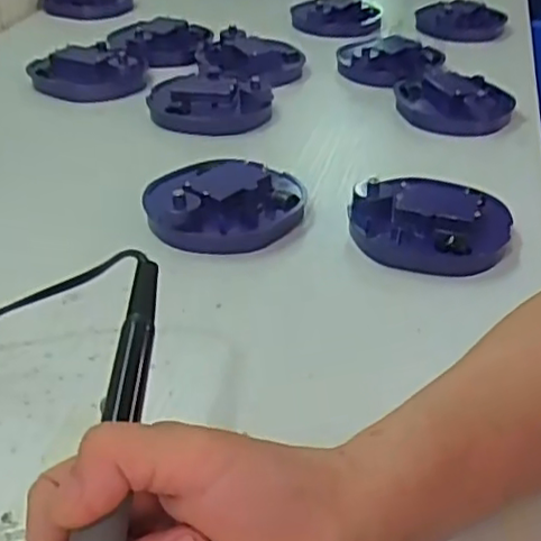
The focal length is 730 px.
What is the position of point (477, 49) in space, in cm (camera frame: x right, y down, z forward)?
(23.8, -25.1, 84.8)

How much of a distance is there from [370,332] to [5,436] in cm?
20.5

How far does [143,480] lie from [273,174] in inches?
13.54

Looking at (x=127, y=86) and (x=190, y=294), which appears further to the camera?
(x=127, y=86)

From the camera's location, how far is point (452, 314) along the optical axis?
43.2 centimetres

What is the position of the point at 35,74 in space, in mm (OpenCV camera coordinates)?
(-218, -181, 718)

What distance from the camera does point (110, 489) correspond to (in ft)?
0.73

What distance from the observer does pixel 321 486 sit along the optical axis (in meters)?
0.24

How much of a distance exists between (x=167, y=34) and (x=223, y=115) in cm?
19.7

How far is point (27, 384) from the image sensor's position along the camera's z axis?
0.39m

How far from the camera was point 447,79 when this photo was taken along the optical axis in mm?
721

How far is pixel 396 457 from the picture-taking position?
0.26 m

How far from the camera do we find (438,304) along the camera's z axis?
17.42 inches

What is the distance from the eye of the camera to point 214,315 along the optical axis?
43.6 cm

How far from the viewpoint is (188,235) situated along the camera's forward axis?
1.587ft

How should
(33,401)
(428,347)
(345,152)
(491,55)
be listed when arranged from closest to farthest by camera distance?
(33,401)
(428,347)
(345,152)
(491,55)

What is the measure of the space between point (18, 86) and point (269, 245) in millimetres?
350

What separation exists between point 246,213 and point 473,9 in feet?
1.99

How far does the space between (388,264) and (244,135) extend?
22.0 centimetres

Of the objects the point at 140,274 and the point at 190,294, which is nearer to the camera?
the point at 140,274

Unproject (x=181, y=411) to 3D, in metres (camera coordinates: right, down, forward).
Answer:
(-0.047, 0.074, 0.380)

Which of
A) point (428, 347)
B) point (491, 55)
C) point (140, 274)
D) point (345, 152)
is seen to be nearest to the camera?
point (140, 274)

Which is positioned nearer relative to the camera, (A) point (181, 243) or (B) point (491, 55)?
(A) point (181, 243)
